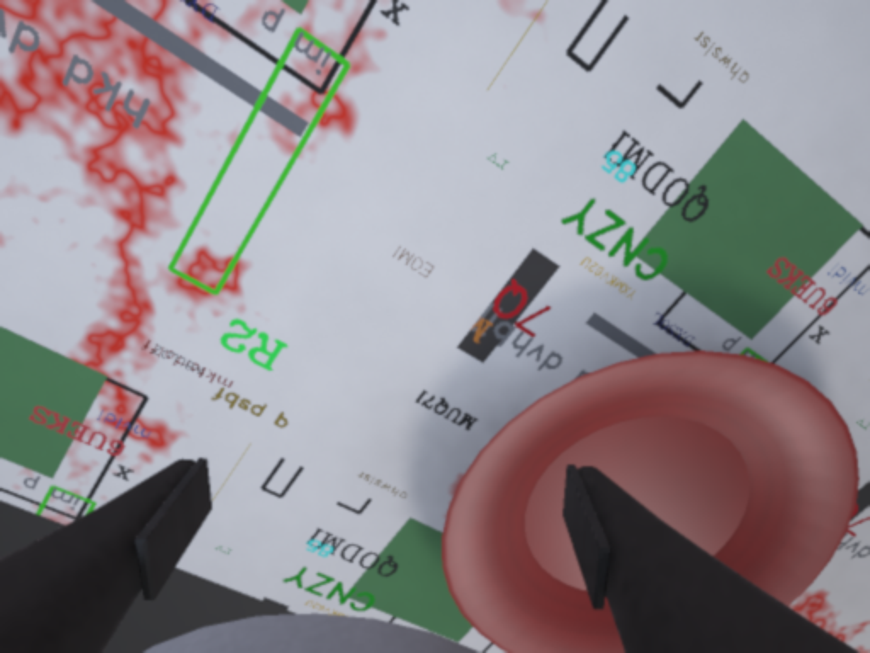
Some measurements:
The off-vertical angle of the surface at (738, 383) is 67 degrees.
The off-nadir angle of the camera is 26 degrees.
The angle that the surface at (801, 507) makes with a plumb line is 67 degrees.
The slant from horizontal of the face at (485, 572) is 23 degrees.
